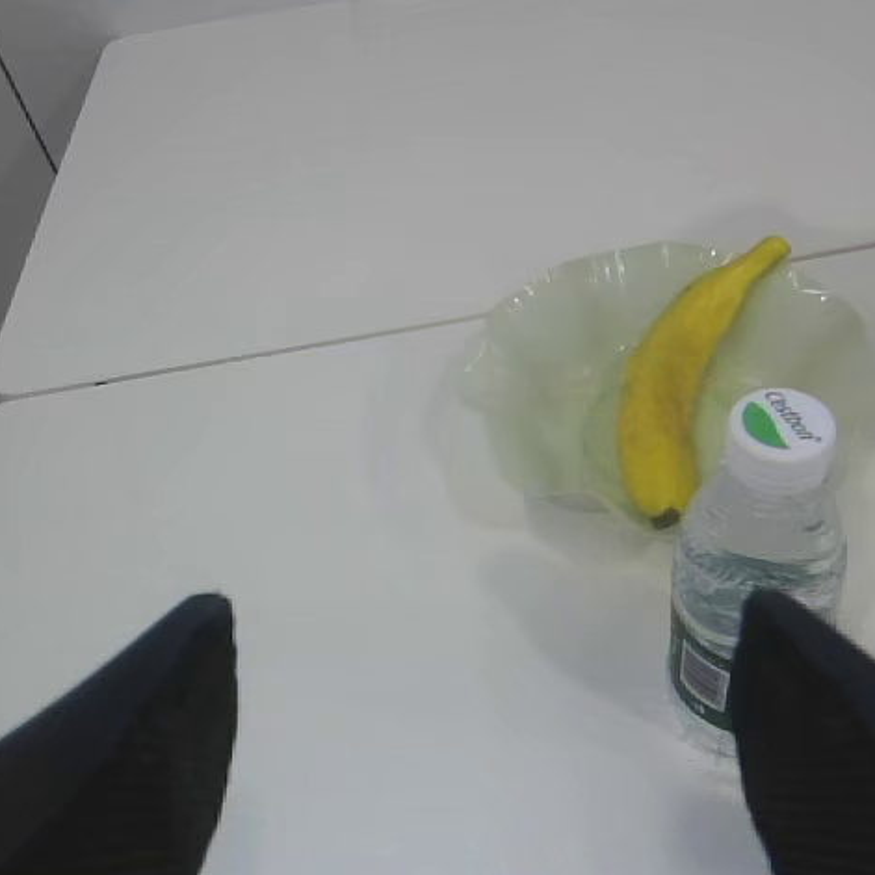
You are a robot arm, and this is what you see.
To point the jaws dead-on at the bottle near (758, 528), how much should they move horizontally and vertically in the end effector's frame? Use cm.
right: 9.2cm, down: 6.8cm
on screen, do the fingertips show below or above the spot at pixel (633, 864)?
above
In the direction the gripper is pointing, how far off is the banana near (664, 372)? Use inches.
approximately 14.5in
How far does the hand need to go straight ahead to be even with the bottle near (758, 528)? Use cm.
approximately 16.5cm
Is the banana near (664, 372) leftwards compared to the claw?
nope
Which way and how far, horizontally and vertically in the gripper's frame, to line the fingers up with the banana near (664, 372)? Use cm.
right: 10.2cm, down: 8.2cm
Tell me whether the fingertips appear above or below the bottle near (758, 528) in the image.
below
